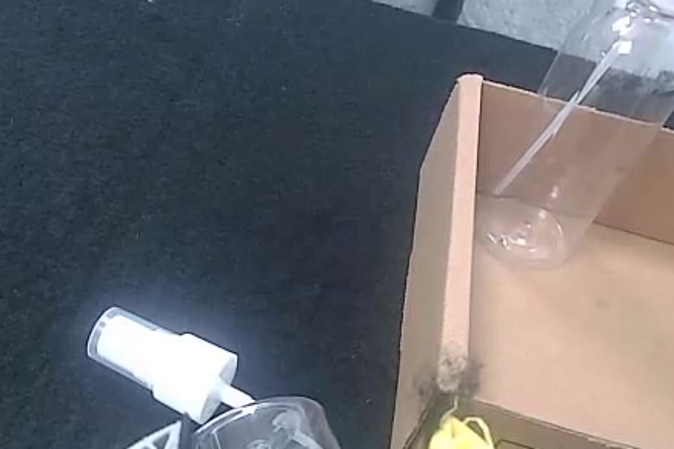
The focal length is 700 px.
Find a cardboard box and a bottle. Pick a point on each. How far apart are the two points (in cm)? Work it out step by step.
Cardboard box: pixel (620, 360), depth ≈ 26.4 cm
Bottle: pixel (627, 60), depth ≈ 22.9 cm
Gap across the image ≈ 10.2 cm
Depth gap = 26.4 − 22.9 = 3.5 cm
Straight-line distance = √(gap across the image² + depth gap²) = √(10.2² + 3.5²) = 10.8 cm
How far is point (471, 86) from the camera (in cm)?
27.1
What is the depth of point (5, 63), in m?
0.326
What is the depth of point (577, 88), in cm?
24.4
